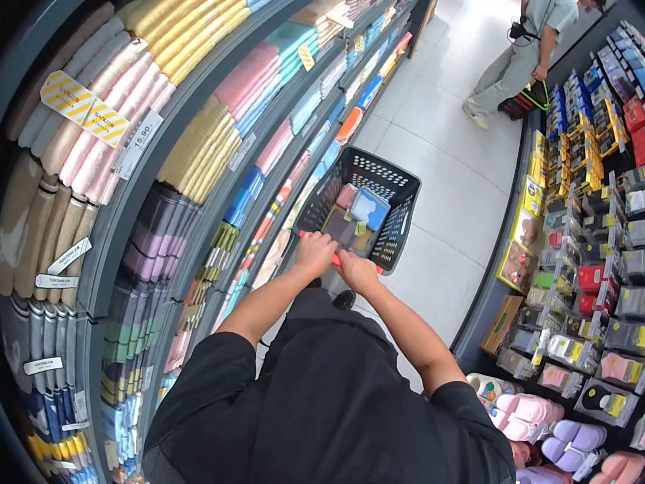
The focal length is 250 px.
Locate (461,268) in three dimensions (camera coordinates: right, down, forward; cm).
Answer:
(99.2, 18.3, 156.7)

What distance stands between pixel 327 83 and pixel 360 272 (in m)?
0.719

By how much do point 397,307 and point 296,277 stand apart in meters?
0.220

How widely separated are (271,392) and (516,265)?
1.873 meters

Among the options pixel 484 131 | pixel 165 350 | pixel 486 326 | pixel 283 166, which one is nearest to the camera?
pixel 165 350

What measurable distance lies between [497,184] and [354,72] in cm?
163.1

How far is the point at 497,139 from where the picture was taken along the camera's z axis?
5.862ft

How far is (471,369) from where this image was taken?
4.151ft

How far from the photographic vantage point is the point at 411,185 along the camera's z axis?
1.089m

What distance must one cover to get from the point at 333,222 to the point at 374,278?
0.908 meters

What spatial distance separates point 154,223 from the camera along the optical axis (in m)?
0.408

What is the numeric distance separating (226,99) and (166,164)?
0.599ft

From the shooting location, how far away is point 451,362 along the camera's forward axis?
370 mm

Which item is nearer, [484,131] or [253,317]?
[253,317]

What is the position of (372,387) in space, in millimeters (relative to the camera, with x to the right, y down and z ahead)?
(65, 197, 289)

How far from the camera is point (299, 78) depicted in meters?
0.563

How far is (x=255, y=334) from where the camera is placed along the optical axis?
391 mm

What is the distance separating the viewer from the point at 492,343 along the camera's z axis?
122.8 cm

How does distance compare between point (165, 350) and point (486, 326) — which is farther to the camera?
point (486, 326)

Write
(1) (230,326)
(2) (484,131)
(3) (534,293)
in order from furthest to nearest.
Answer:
(2) (484,131) > (3) (534,293) > (1) (230,326)

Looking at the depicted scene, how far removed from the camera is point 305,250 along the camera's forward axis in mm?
599

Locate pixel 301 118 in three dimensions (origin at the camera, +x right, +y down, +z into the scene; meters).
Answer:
(-0.082, -0.446, 0.812)

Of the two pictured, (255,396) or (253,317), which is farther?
(253,317)
